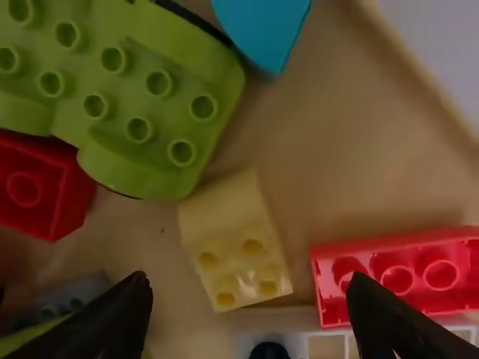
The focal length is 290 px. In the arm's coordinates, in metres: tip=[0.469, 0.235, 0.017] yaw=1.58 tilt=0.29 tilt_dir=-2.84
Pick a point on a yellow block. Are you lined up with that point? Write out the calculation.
Yellow block: at (236, 243)
Where the gripper would land: (251, 265)
Gap right in the image ≈ -0.006 m
Gap up in the image ≈ 0.009 m
Image right, in the arm's axes = (cos(yaw), sin(yaw)) = (cos(1.58), sin(1.58)) = (-0.009, 1.000)
Image up, in the arm's axes = (-sin(yaw), cos(yaw)) = (-1.000, -0.009)
Move = gap right × image right + gap up × image up = -0.006 × (-0.009, 1.000) + 0.009 × (-1.000, -0.009) = (-0.009, -0.006) m
Goal = tip + move = (0.469, 0.235) + (-0.009, -0.006) = (0.460, 0.229) m
Distance to move = √((-0.009)² + (-0.006)²) = 0.011 m
Lined up (within 0.02 m)? 0.011 < 0.02, so yes
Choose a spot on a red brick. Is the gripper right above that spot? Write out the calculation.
Red brick: at (40, 186)
Where the gripper would land: (251, 265)
Gap right in the image ≈ -0.074 m
Gap up in the image ≈ 0.032 m
Image right, in the arm's axes = (cos(yaw), sin(yaw)) = (cos(1.58), sin(1.58)) = (-0.009, 1.000)
Image up, in the arm's axes = (-sin(yaw), cos(yaw)) = (-1.000, -0.009)
Move = gap right × image right + gap up × image up = -0.074 × (-0.009, 1.000) + 0.032 × (-1.000, -0.009) = (-0.031, -0.074) m
Goal = tip + move = (0.469, 0.235) + (-0.031, -0.074) = (0.438, 0.161) m
Distance to move = √((-0.031)² + (-0.074)²) = 0.080 m
Lined up (within 0.02 m)? 0.080 ≥ 0.02, so no
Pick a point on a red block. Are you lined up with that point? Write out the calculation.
Red block: at (397, 273)
Where the gripper would land: (251, 265)
Gap right in the image ≈ 0.055 m
Gap up in the image ≈ -0.004 m
Image right, in the arm's axes = (cos(yaw), sin(yaw)) = (cos(1.58), sin(1.58)) = (-0.009, 1.000)
Image up, in the arm's axes = (-sin(yaw), cos(yaw)) = (-1.000, -0.009)
Move = gap right × image right + gap up × image up = 0.055 × (-0.009, 1.000) + (-0.004) × (-1.000, -0.009) = (0.004, 0.055) m
Goal = tip + move = (0.469, 0.235) + (0.004, 0.055) = (0.473, 0.290) m
Distance to move = √(0.004² + 0.055²) = 0.055 m
Lined up (within 0.02 m)? 0.055 ≥ 0.02, so no
